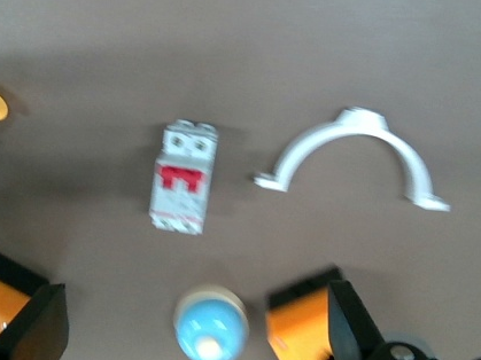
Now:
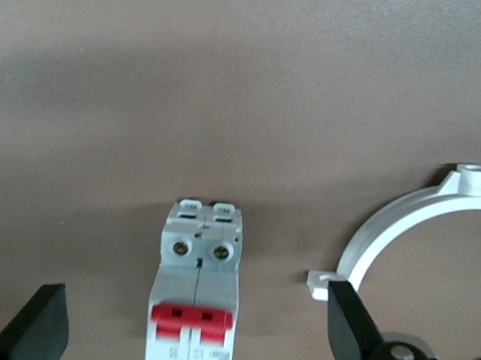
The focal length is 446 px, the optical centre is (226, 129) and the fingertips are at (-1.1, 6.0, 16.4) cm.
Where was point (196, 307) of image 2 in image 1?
[184, 168]
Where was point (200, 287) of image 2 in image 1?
[187, 161]
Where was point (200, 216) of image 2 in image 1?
[189, 128]
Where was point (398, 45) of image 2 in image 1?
[318, 30]
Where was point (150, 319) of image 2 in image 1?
[156, 172]
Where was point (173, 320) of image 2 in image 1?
[170, 173]
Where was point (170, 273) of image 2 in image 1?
[169, 154]
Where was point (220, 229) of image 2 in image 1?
[202, 133]
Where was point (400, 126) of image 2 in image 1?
[316, 81]
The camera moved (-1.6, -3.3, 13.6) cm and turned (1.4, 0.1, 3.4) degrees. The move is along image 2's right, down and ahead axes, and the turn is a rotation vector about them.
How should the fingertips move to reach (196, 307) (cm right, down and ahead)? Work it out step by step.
In image 1: (184, 168)
Lens distortion: small
Corrected for the turn = (184, 168) rotated by (-1.4, -0.1, -3.4) degrees = (186, 181)
Parallax in y = 181 - 307 = -126 px
Pixels from centre = 181 - 129 = 52 px
Depth = (focal length * move down - pixels from centre * move ahead) / parallax = (446 * (-3.3) - 52 * 13.6) / (-126) = (-1471.8 - 707.2) / (-126) = -2179 / (-126) = 17.3 cm
Right of the camera = (x - centre x) * depth / focal length = (196 - 226) * 17.3 / 446 = -1.2 cm
Down from the camera = (y - centre y) * depth / focal length = (307 - 129) * 17.3 / 446 = 6.9 cm
Offset = (right, down, depth) - fingertips = (-1.2, 6.9, 17.3) - (-1.1, 6.0, 16.4) = (-0.1, 0.9, 0.9) cm
Between the fingers? maybe
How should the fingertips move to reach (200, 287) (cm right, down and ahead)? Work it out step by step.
In image 1: (187, 161)
Lens distortion: small
Corrected for the turn = (187, 161) rotated by (-1.4, -0.1, -3.4) degrees = (188, 174)
Parallax in y = 174 - 287 = -113 px
Pixels from centre = 174 - 129 = 45 px
Depth = (focal length * move down - pixels from centre * move ahead) / parallax = (446 * (-3.3) - 45 * 13.6) / (-113) = (-1471.8 - 612) / (-113) = -2083.8 / (-113) = 18.4 cm
Right of the camera = (x - centre x) * depth / focal length = (200 - 226) * 18.4 / 446 = -1.1 cm
Down from the camera = (y - centre y) * depth / focal length = (287 - 129) * 18.4 / 446 = 6.5 cm
Offset = (right, down, depth) - fingertips = (-1.1, 6.5, 18.4) - (-1.1, 6.0, 16.4) = (0.0, 0.5, 2.0) cm
Between the fingers? no
